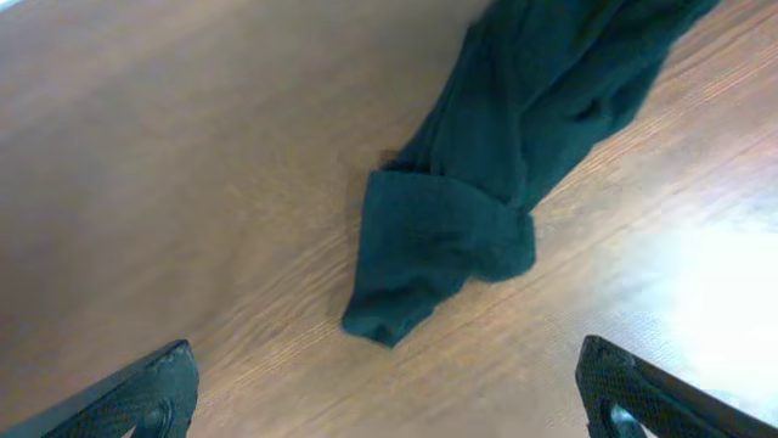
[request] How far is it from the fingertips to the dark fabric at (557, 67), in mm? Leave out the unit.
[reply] 280
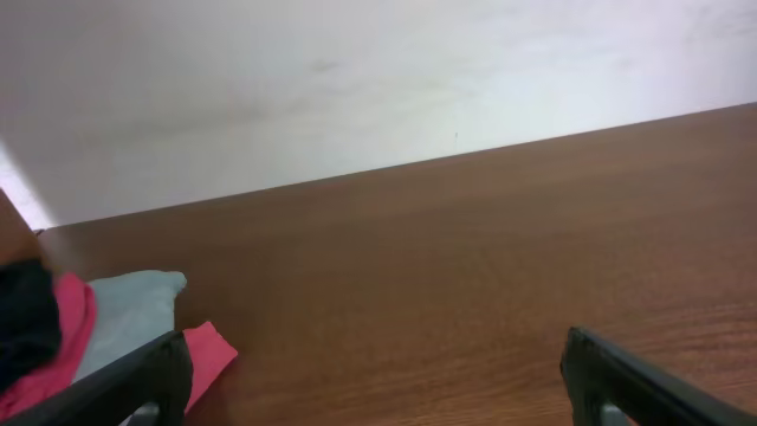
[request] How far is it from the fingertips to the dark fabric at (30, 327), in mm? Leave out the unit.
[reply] 281
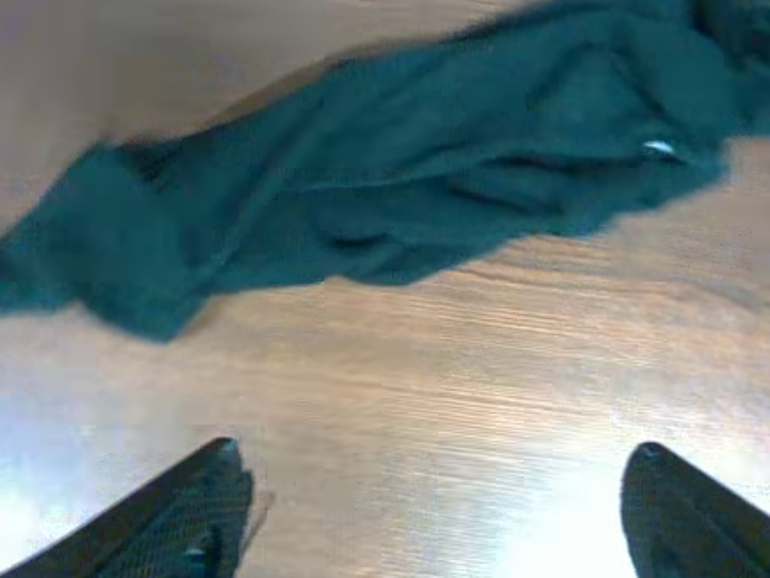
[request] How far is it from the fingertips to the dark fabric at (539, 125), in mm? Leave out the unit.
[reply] 278
